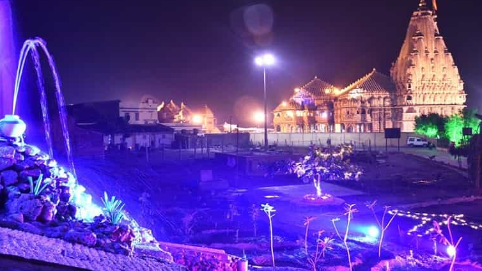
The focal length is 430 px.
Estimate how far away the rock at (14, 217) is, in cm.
764.1
